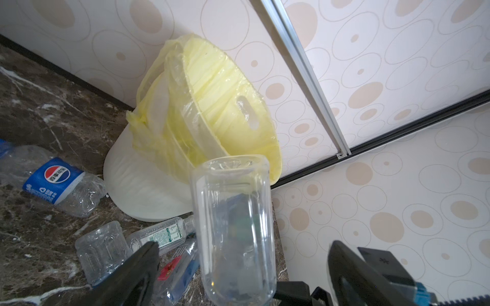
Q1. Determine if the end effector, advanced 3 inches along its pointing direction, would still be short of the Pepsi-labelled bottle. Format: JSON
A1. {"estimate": true}

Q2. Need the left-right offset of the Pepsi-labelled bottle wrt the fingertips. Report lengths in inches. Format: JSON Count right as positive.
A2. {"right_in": -10.6}

